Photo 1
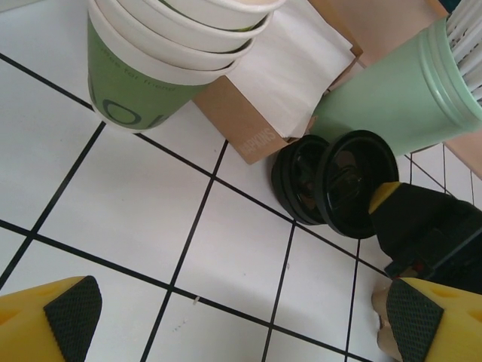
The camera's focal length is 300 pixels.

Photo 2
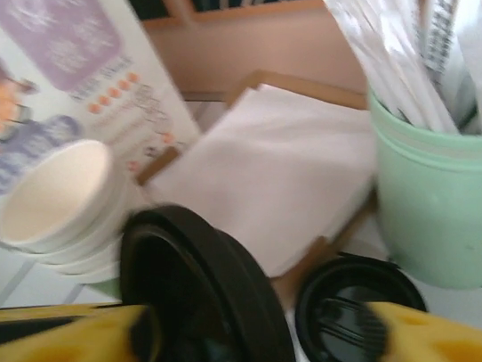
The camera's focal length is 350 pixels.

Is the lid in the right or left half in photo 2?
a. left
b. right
b

